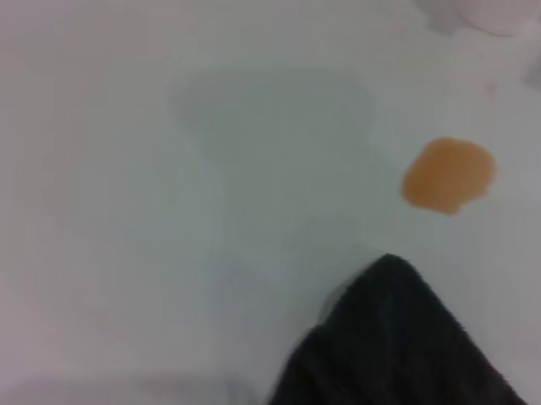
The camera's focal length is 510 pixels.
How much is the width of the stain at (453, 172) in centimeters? 4cm
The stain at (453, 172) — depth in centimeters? 27cm
